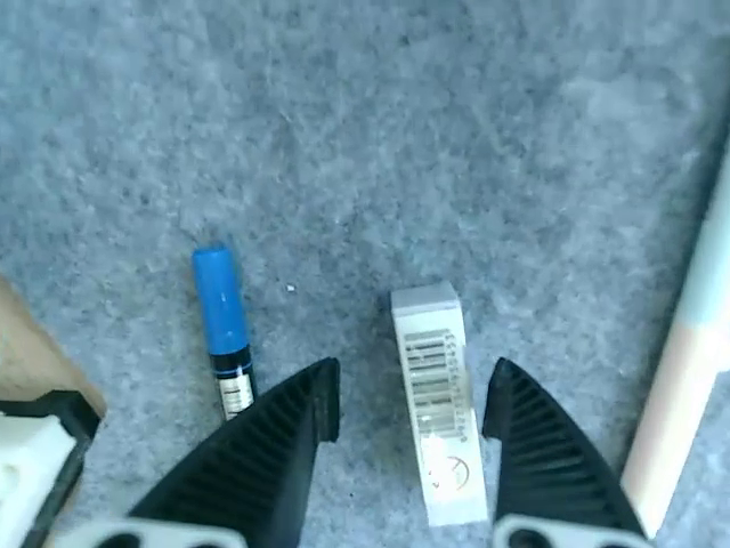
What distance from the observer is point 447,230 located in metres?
0.13

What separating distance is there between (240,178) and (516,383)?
80 millimetres

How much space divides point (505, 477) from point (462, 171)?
6.9 cm

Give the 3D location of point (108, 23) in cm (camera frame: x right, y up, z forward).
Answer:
(-6.0, 5.6, 11.5)

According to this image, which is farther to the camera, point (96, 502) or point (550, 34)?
point (96, 502)

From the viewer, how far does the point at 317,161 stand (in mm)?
123

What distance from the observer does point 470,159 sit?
12.3 cm

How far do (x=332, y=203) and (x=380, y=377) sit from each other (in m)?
0.05

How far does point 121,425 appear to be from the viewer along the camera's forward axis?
14.2 centimetres

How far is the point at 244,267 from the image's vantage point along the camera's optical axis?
13.0 cm

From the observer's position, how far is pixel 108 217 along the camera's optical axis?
126mm

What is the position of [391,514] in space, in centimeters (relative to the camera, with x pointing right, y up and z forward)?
(0.4, -6.9, 15.0)

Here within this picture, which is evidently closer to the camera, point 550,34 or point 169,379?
point 550,34

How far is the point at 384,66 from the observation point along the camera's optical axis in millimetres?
117

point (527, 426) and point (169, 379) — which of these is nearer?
point (527, 426)

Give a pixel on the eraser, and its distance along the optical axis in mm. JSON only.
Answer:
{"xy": [439, 411], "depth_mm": 123}

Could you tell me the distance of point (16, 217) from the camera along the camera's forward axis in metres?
0.13

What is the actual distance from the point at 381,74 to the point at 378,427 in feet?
0.30
